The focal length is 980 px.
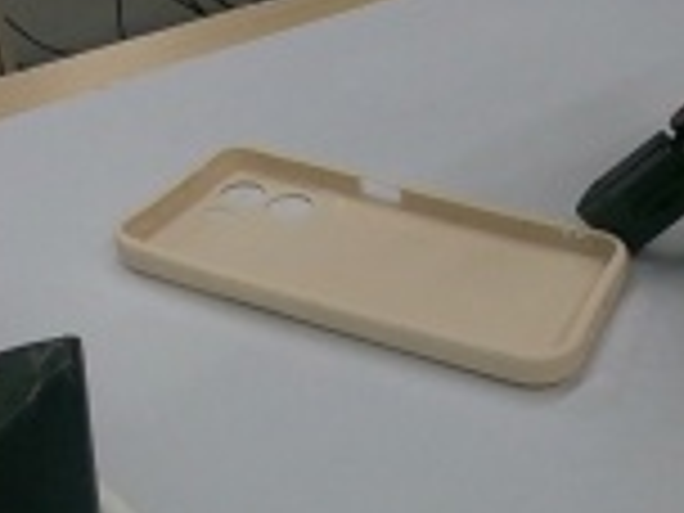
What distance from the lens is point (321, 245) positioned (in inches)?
14.03

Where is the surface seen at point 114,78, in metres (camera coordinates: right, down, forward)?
(-0.121, -0.095, 0.542)

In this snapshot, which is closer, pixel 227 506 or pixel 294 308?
pixel 227 506

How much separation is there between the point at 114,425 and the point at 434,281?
119 millimetres

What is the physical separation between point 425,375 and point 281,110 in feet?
0.651

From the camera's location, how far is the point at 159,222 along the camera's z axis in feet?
1.202

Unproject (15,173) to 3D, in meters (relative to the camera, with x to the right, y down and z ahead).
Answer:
(-0.130, -0.033, 0.407)

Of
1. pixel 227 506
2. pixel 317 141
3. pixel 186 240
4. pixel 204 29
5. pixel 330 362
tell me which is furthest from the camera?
pixel 204 29

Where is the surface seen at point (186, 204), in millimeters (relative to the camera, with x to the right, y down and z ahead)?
(-58, -19, 379)

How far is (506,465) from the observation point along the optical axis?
10.27 inches

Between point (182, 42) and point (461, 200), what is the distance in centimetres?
27.5

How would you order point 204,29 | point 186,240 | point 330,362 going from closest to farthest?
1. point 330,362
2. point 186,240
3. point 204,29

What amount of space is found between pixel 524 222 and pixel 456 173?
57mm

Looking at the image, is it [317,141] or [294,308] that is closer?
[294,308]

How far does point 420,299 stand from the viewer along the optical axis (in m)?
0.326

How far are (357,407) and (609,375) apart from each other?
0.078 metres

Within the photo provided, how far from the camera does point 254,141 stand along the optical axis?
16.88 inches

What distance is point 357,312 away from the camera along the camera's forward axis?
1.013 feet

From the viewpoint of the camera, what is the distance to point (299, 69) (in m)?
0.497

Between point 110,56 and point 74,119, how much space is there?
128mm

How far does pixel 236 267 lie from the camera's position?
34.3cm

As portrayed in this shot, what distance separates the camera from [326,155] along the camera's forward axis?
417 mm
